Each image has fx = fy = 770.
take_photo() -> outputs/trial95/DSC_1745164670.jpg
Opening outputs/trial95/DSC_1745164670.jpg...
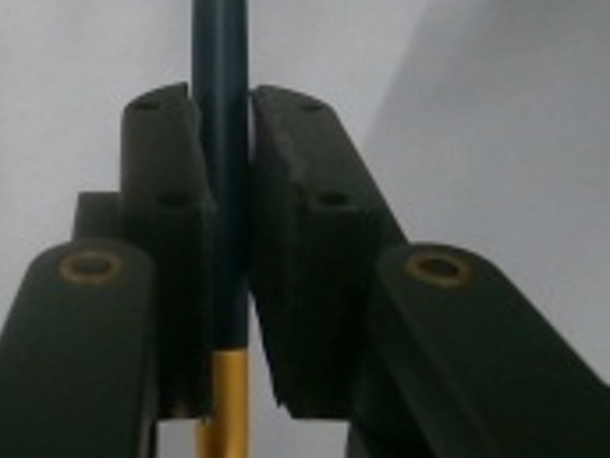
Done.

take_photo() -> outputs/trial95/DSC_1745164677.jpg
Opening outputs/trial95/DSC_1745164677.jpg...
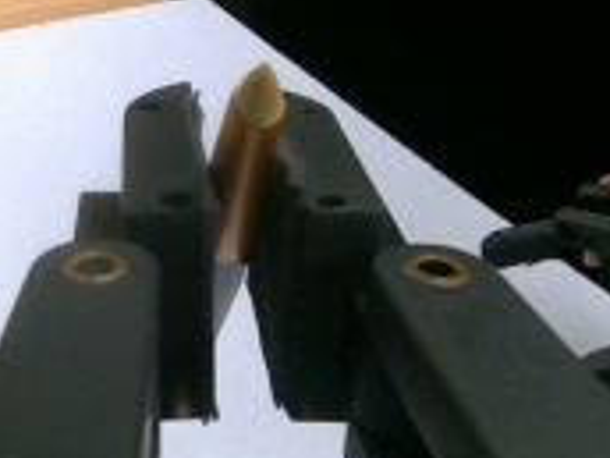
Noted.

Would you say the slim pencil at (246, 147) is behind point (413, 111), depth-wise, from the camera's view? no
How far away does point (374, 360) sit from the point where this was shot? Depth: 84 millimeters.
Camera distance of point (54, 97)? Close to 451 millimeters.
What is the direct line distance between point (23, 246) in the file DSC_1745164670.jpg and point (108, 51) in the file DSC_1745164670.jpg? They're about 43 millimeters apart.
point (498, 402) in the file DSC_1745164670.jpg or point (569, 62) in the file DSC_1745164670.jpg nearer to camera That's point (498, 402) in the file DSC_1745164670.jpg.
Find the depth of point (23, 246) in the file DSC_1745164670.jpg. Its depth is about 142 millimeters.
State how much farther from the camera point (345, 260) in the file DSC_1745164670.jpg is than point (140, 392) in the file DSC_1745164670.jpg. It's 24 millimeters deeper.
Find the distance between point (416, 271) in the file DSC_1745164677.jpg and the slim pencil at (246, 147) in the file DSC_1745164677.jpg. About 32 millimeters apart.
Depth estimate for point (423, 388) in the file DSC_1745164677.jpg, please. Estimated at 68 millimeters.
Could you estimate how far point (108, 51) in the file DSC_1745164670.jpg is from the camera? I'd say 151 millimeters.
